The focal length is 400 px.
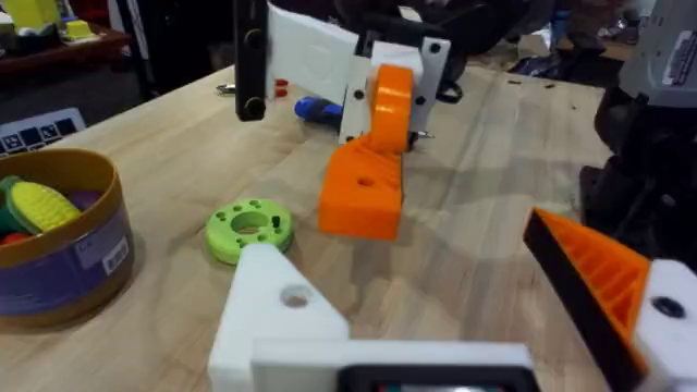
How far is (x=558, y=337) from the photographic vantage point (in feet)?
1.106

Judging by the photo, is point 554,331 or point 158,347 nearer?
point 158,347

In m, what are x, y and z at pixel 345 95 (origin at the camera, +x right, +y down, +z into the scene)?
(0.000, -0.087, 0.330)

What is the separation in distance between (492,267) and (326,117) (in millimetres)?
347

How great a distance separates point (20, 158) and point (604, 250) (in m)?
0.453

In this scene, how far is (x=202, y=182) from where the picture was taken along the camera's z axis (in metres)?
0.507

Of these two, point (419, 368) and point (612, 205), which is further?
point (612, 205)

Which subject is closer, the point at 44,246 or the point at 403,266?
the point at 44,246

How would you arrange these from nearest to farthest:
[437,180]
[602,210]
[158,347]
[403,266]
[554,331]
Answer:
[158,347] → [554,331] → [403,266] → [602,210] → [437,180]

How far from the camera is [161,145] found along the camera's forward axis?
580 millimetres

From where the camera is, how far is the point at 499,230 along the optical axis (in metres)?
0.447

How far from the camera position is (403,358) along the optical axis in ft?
0.332

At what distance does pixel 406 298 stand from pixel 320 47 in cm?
23.3

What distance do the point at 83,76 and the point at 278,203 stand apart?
12.297ft

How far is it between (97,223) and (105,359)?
0.346 feet

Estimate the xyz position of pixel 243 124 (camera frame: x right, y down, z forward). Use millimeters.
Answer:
(-166, -122, 644)

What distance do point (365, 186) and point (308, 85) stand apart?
7.47 inches

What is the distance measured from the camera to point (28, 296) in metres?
0.296

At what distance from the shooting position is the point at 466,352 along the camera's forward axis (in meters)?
0.104

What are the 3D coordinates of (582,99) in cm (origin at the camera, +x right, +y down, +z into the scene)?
(46.7, -19.8, 78.2)

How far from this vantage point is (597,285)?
16.4 centimetres

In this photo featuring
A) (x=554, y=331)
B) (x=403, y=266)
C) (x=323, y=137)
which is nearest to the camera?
(x=554, y=331)

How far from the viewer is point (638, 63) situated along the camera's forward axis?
36.3 centimetres
